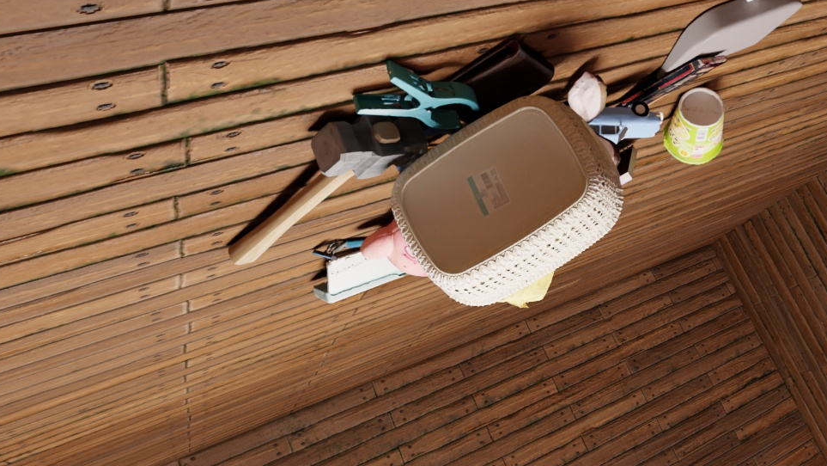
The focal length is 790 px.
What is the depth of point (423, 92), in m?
0.749
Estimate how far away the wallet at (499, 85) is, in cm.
84.1
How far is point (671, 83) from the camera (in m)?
1.083
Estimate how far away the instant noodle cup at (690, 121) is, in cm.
125.8
